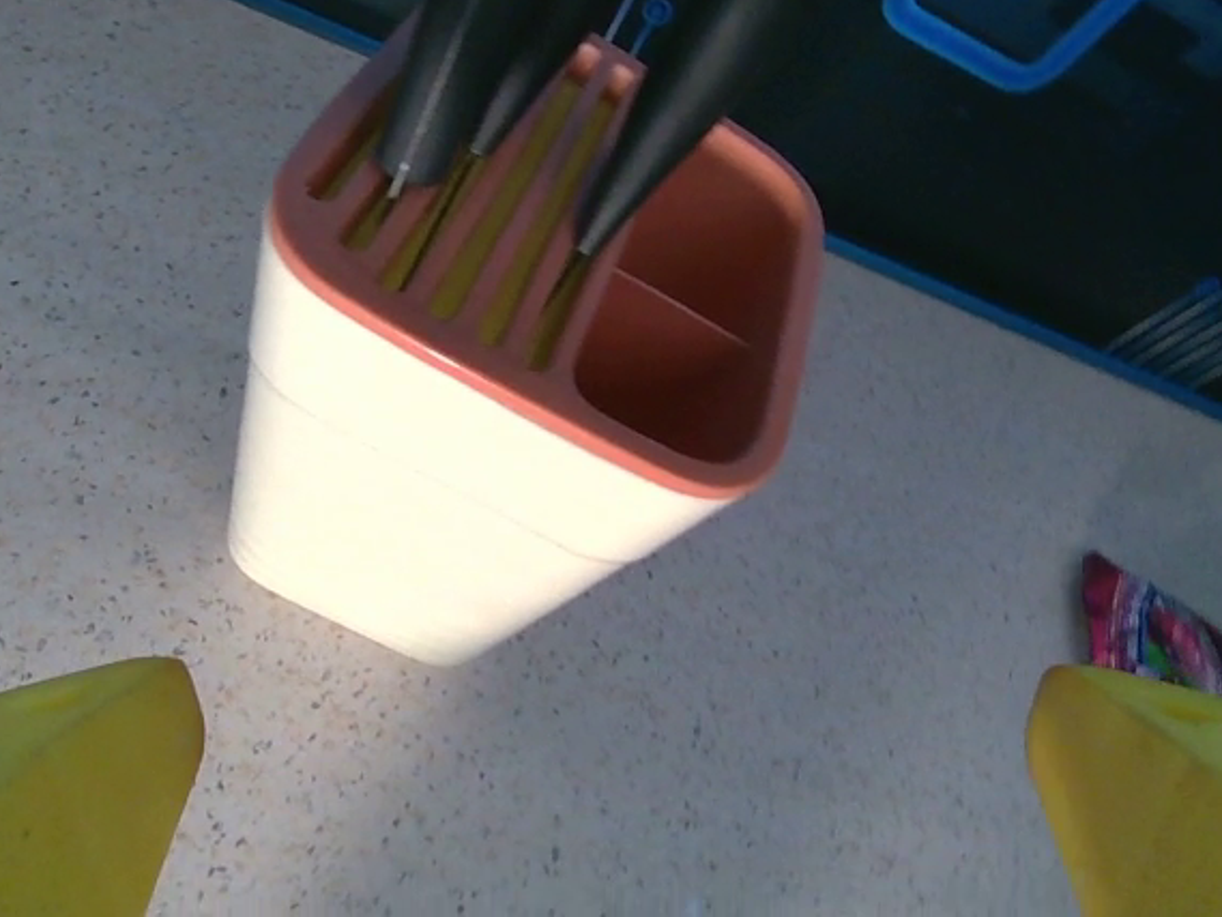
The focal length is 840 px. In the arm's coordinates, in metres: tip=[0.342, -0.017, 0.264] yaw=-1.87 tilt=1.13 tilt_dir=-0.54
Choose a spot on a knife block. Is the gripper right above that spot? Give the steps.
Knife block: pixel (516, 426)
Spot straight below the gripper: (273, 872)
Error right in the image ≈ 0.007 m
Error up in the image ≈ 0.073 m
Image right, in the arm's axes = (cos(yaw), sin(yaw)) = (cos(-1.87), sin(-1.87)) = (-0.295, -0.956)
Image up, in the arm's axes = (-sin(yaw), cos(yaw)) = (0.956, -0.295)
Move = error right × image right + error up × image up = 0.007 × (-0.295, -0.956) + 0.073 × (0.956, -0.295) = (0.068, -0.028) m
Goal = tip + move = (0.342, -0.017) + (0.068, -0.028) = (0.410, -0.045) m
Length of the move = √(0.068² + (-0.028)²) = 0.074 m
Lined up (within 0.02 m)? 0.074 ≥ 0.02, so no
